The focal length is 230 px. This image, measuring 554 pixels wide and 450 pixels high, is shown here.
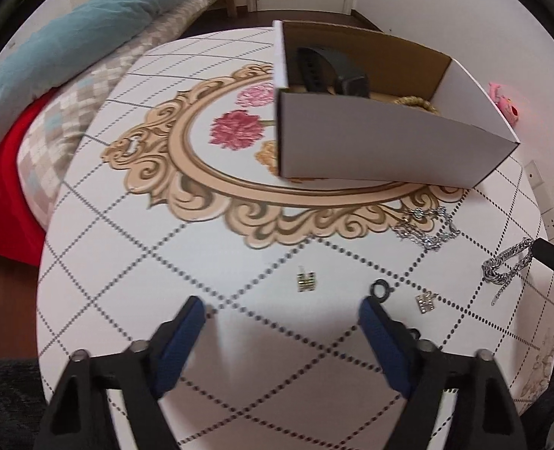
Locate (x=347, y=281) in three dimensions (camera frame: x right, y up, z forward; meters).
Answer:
(0.041, -0.032, 0.128)

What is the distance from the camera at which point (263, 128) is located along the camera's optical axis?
17.4 centimetres

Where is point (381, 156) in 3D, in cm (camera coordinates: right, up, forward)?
(6.4, 4.3, 12.9)

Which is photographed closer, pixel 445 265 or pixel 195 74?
pixel 445 265

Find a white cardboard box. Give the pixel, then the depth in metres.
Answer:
(386, 144), 0.119 metres

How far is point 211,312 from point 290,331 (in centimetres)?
4.6

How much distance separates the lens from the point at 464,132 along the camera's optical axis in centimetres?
9.8

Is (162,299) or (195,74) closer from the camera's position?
(162,299)

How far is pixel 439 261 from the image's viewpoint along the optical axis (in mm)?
131

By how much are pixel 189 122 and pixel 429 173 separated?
0.20 metres

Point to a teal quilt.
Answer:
(63, 45)

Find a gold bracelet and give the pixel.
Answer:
(416, 102)

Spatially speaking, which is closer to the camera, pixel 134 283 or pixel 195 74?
pixel 134 283

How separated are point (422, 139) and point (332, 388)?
152 mm

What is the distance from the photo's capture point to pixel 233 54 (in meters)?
0.23

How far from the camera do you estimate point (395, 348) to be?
0.07 metres

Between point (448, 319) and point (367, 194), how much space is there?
0.10 m

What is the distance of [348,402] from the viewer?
0.10 m

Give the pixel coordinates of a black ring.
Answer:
(381, 290)

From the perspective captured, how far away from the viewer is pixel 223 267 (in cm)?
13.2

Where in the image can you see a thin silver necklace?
(427, 229)

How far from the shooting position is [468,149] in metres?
0.11

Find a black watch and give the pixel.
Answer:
(329, 72)
